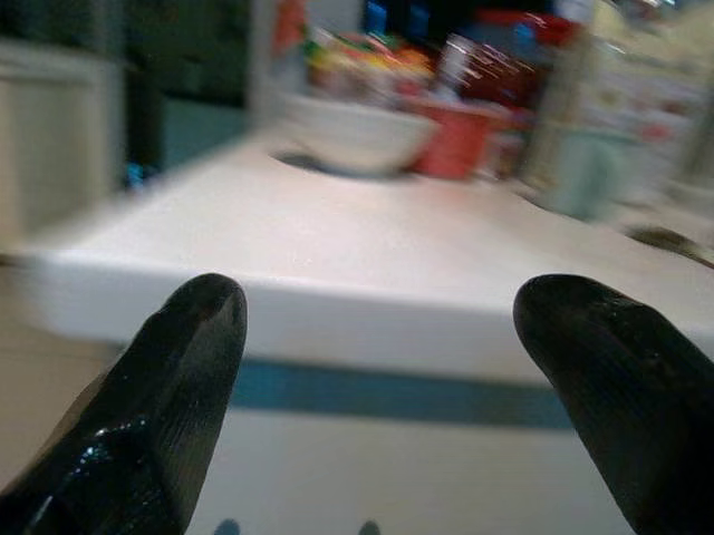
**In this picture, how far from the camera is the spot at (336, 304), in centimetres? Reply in plain English.**
I'd estimate 18 cm.

**In this picture, how far from the camera is the spot at (64, 331), in centimetres? Reply in plain English.**
I'd estimate 17 cm.

**In this picture, how far from the camera is the spot at (418, 301), in centimetres? Reply in plain English.**
I'd estimate 18 cm.

**In this picture, how far from the camera is the spot at (142, 342), in centimetres? Reply in plain English.**
I'd estimate 7 cm.

**In this picture, how far from the camera is the spot at (585, 380), in centimetres? Reply in plain English.**
I'd estimate 8 cm.

